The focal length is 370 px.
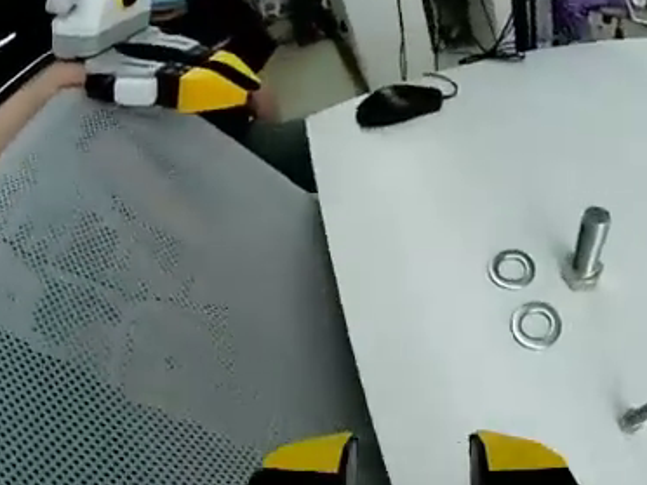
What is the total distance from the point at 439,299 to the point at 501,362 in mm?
69

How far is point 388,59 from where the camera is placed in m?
1.99

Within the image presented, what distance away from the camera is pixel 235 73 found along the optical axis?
0.25 meters

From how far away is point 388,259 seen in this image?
306 millimetres

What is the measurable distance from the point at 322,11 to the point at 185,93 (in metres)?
4.40

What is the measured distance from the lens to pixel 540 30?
5.564 feet

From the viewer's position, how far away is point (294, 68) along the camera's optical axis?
331.1cm

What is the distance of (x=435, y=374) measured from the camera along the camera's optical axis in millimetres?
227

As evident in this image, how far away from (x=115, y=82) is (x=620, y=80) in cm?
59.8

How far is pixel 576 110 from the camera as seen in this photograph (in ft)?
1.15

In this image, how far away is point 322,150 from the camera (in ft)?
1.52

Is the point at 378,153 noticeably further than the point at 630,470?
Yes

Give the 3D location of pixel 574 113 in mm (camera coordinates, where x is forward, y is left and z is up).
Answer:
(347, -291, 165)

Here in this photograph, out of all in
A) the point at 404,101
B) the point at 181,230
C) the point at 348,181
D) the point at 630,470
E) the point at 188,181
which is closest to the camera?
the point at 630,470

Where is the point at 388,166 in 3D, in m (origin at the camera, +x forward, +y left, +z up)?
(0.391, -0.069, 0.084)

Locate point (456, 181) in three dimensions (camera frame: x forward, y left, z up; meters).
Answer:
(0.338, -0.127, 0.061)

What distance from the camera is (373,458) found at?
0.21 metres

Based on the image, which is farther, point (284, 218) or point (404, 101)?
point (404, 101)

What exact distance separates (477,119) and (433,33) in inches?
86.36

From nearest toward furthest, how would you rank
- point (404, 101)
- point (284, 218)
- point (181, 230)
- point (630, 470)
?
point (630, 470) < point (181, 230) < point (284, 218) < point (404, 101)

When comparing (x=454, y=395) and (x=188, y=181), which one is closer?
(x=454, y=395)

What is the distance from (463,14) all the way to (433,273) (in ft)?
8.53

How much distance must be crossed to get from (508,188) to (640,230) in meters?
0.13
